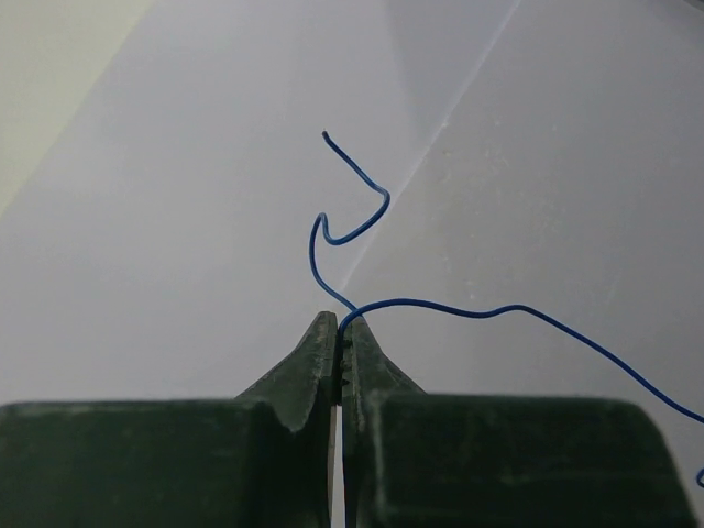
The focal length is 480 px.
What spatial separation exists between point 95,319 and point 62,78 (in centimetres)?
27.7

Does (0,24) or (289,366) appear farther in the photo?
(0,24)

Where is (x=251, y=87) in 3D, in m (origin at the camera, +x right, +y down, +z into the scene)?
(-0.113, -0.199, 0.534)

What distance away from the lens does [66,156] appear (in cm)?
52.0

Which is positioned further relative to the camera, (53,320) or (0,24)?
(0,24)

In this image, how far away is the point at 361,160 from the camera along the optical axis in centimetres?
52.7

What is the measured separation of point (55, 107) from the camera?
0.53 m

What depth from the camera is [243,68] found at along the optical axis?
1.759 ft

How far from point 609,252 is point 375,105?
1.005 ft

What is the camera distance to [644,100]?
54.7cm

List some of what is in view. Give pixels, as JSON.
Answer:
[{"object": "blue strand", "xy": [496, 311]}]

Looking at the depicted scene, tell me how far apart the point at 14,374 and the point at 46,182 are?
0.21 m

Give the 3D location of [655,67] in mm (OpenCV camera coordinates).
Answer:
(352, -228, 552)

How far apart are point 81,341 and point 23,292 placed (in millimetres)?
84

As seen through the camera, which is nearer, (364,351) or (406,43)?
(364,351)

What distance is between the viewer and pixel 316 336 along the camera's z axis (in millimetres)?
122

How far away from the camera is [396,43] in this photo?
544 millimetres

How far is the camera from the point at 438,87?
0.54 metres
